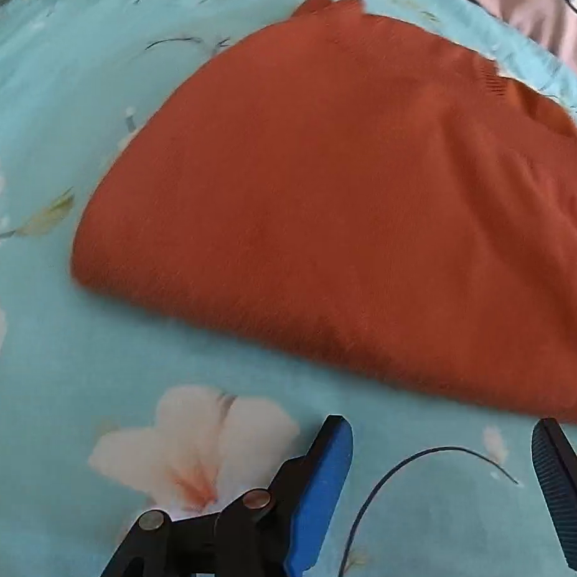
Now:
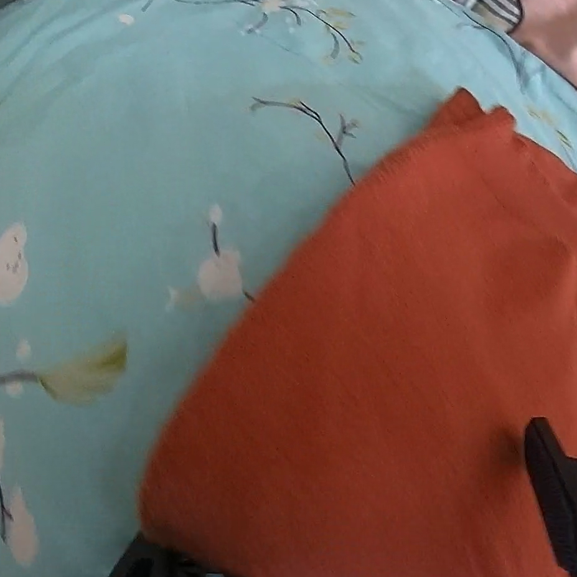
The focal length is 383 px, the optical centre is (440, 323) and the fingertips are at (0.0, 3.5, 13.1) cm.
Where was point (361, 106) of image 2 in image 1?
[234, 26]
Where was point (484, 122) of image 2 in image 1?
[332, 7]
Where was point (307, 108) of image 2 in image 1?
[190, 37]
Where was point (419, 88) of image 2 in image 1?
[280, 2]
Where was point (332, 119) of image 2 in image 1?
[211, 39]
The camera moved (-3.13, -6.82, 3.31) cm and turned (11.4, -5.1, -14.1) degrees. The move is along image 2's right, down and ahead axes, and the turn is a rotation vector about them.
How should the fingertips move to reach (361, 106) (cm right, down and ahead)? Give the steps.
Match in image 1: (234, 26)
Lens distortion: too large to triangulate
Estimated depth ≈ 18.8 cm
Right of the camera ≈ -4.4 cm
Down from the camera ≈ -12.2 cm
From the fingertips = (right, down, depth) - fingertips = (-4.4, -12.2, 18.8) - (0.0, 3.5, 13.1) = (-4.4, -15.7, 5.7) cm
If I closed now, would that point be between the fingertips? no
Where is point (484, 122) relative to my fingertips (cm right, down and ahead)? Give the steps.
Match in image 1: (332, 7)
Lens distortion: too large to triangulate
Estimated depth ≈ 21.2 cm
Right of the camera ≈ 2.7 cm
Down from the camera ≈ -12.3 cm
From the fingertips = (right, down, depth) - fingertips = (2.7, -12.3, 21.2) - (0.0, 3.5, 13.1) = (2.7, -15.8, 8.1) cm
If I closed now, would that point be between the fingertips? no
